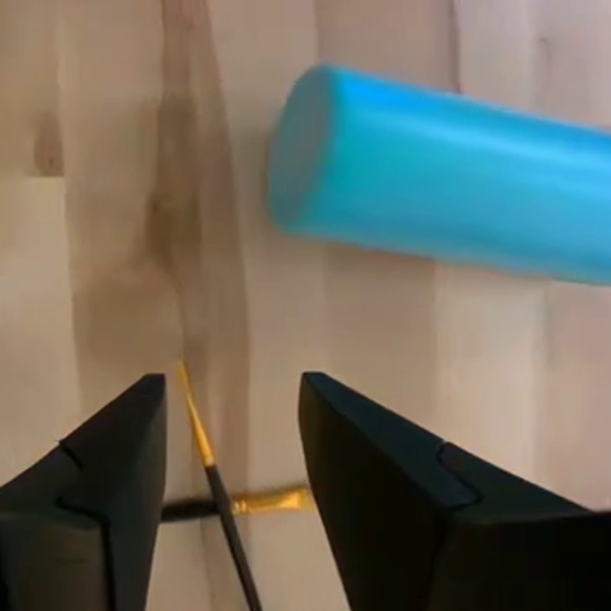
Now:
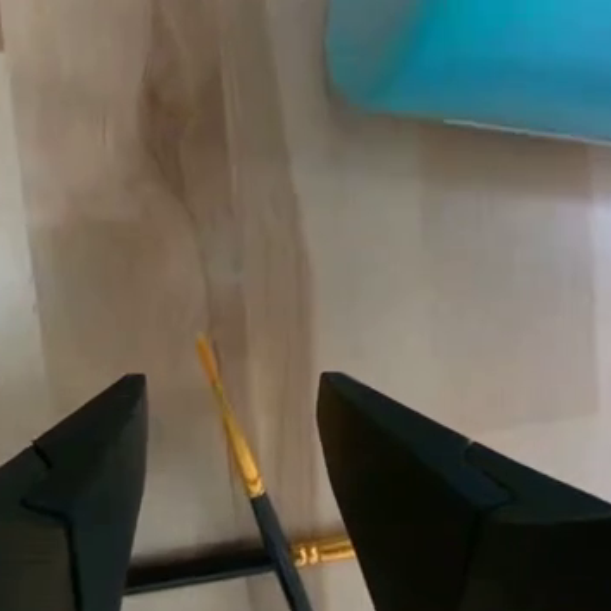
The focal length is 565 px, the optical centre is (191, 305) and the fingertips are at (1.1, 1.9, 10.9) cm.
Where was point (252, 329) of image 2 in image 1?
[212, 355]
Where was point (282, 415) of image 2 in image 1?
[228, 412]
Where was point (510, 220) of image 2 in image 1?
[381, 299]
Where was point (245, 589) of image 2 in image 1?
[199, 532]
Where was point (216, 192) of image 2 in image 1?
[192, 270]
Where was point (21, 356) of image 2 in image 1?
[63, 368]
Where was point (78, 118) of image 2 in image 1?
[105, 219]
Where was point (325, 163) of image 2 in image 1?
[264, 254]
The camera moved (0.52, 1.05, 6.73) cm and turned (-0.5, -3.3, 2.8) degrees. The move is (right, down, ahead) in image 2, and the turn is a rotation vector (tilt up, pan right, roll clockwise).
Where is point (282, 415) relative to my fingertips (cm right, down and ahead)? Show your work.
Same point in image 1: (228, 412)
Lens distortion: small
With the camera's turn undone = (228, 412) rotated by (0.5, 3.3, -2.8) degrees = (266, 405)
Shift in x = 266 - 282 = -16 px
Pixels from centre = 266 - 191 = 75 px
Depth = (focal length * move right - pixels from centre * move ahead) / shift = (565 * 0.52 - 75 * 6.73) / (-16) = (293.8 - 504.75) / (-16) = -210.95 / (-16) = 13.2 cm
Right of the camera = (x - centre x) * depth / focal length = (282 - 191) * 13.2 / 565 = 2.1 cm
Down from the camera = (y - centre y) * depth / focal length = (415 - 305) * 13.2 / 565 = 2.6 cm
Offset = (right, down, depth) - fingertips = (2.1, 2.6, 13.2) - (1.1, 1.9, 10.9) = (1.0, 0.7, 2.3) cm
Would closing now pinch that exact spot? no
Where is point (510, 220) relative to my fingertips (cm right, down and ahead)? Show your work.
Same point in image 1: (381, 299)
Lens distortion: small
With the camera's turn undone = (381, 299) rotated by (0.5, 3.3, -2.8) degrees = (417, 284)
Shift in x = 417 - 510 = -93 px
Pixels from centre = 417 - 191 = 226 px
Depth = (focal length * move right - pixels from centre * move ahead) / shift = (565 * 0.52 - 226 * 6.73) / (-93) = (293.8 - 1520.98) / (-93) = -1227.18 / (-93) = 13.2 cm
Right of the camera = (x - centre x) * depth / focal length = (510 - 191) * 13.2 / 565 = 7.5 cm
Down from the camera = (y - centre y) * depth / focal length = (220 - 305) * 13.2 / 565 = -2.0 cm
Offset = (right, down, depth) - fingertips = (7.5, -2.0, 13.2) - (1.1, 1.9, 10.9) = (6.4, -3.9, 2.3) cm
Would closing now pinch that exact spot? no
